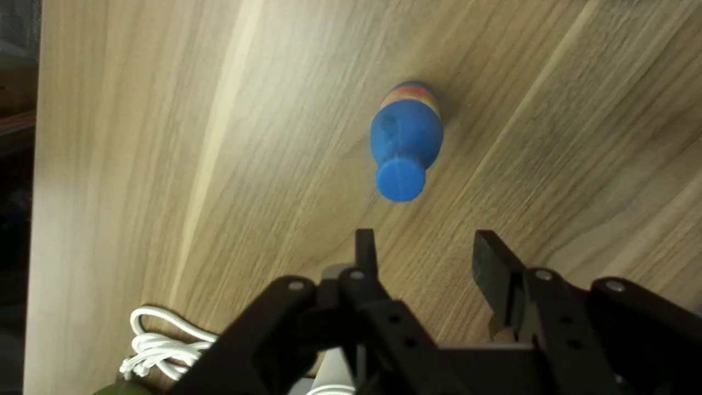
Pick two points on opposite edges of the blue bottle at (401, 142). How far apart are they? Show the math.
True size ≈ 3.1 cm
Endpoints: (369, 142), (442, 142)
Size in the image = 442 - 369 = 73 px
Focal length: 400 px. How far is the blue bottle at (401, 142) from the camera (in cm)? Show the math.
Distance = focal length · true size / size in the image = 400 · 3.1 / 73 = 17.0 cm
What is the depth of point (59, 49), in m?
0.258
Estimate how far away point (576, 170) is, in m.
0.234
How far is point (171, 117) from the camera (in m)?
0.265
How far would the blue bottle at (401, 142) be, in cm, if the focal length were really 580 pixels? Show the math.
Distance = focal length · true size / size in the image = 580 · 3.1 / 73 = 24.6 cm
